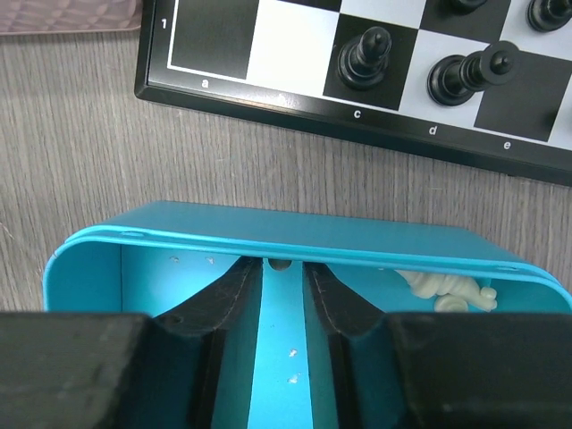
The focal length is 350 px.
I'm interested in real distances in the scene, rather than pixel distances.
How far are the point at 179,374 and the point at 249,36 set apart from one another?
0.427 feet

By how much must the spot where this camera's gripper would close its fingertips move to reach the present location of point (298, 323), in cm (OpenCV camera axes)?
(0.9, 3.8, 3.0)

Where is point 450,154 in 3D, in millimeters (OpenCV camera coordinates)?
(68, -25, 145)

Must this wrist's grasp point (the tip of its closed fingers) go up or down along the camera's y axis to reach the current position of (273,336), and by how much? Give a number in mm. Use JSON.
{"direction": "down", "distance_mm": 46}

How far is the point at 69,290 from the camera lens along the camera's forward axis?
0.130m

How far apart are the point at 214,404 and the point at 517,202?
164 mm

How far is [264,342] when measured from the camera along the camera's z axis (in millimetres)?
182

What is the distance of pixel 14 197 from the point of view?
0.566 ft

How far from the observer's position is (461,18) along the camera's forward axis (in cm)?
13.3

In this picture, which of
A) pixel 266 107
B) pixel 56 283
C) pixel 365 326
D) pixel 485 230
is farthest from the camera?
pixel 485 230

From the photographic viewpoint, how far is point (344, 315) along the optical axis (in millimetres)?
79

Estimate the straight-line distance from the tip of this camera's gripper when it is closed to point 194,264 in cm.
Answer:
5.1

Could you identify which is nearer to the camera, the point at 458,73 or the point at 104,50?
the point at 458,73

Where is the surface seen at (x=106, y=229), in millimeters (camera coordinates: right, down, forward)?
(-62, 5, 120)

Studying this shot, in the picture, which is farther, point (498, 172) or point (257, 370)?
point (257, 370)

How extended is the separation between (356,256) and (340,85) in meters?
0.071

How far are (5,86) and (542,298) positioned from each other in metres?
0.246

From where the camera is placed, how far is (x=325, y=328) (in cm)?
6.8

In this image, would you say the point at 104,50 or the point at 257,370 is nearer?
the point at 104,50

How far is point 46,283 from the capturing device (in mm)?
117

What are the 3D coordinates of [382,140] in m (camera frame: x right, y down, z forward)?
(0.040, -0.031, 0.147)

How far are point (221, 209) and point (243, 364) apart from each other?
86 mm

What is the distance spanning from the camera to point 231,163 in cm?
16.5

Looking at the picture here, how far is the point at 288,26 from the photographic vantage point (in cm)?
13.7

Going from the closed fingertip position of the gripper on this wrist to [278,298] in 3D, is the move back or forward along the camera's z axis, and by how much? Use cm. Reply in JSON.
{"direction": "forward", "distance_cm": 2.7}

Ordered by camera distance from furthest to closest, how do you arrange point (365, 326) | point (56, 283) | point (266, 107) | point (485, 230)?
point (485, 230), point (266, 107), point (56, 283), point (365, 326)

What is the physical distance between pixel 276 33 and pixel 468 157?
0.093 metres
